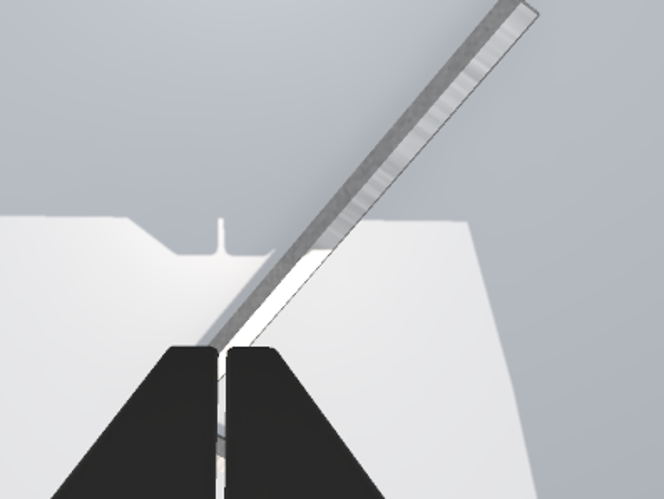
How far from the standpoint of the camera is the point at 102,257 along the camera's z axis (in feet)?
0.383

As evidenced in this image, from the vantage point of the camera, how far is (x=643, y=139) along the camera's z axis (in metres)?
0.117

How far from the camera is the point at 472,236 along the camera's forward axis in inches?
4.80

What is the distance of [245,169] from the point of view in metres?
0.112

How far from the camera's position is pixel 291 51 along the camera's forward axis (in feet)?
0.341

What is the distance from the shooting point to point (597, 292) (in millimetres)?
130

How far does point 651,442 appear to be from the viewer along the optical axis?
5.81 inches

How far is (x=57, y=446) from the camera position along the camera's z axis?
0.135 metres

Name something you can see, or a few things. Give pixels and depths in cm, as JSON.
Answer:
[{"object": "hex key", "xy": [377, 174], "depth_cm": 10.9}]
